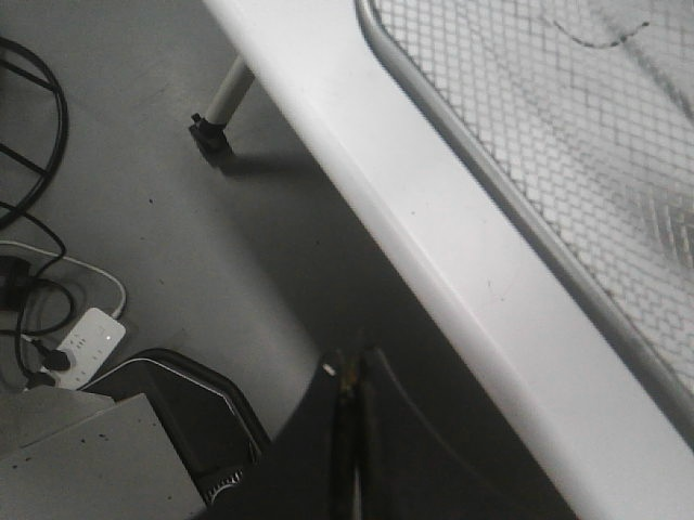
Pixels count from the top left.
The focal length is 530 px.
point x=577, y=304 camera distance = 20.4 cm
closer to viewer point x=672, y=222 vs point x=312, y=269 = point x=672, y=222
true distance point x=505, y=315 to point x=196, y=189 = 81.8 cm
range to point x=196, y=189 = 94.3 cm
point x=676, y=310 depth from viewpoint = 20.3 cm
point x=505, y=315/point x=422, y=498 farther from lens = point x=505, y=315
est. distance point x=422, y=498 to point x=672, y=222 = 19.6 cm
